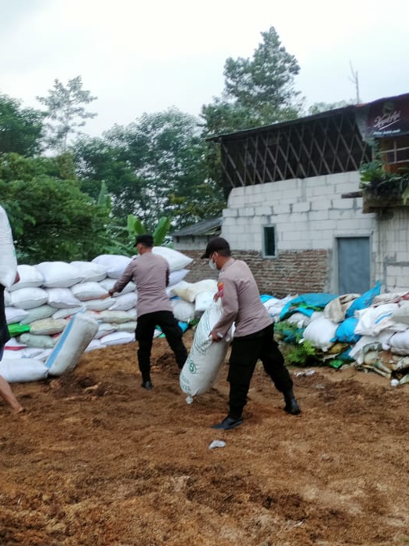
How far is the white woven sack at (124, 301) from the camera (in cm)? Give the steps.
Opposite edges: (109, 308), (136, 305)
True size ~ 35.4 cm
Size in the image = sqrt((136 - 109)**2 + (308 - 305)**2) = 27 px
Focal length ~ 600 px
Distance = focal length * true size / size in the image = 600 * 35.4 / 27 = 786.7 cm
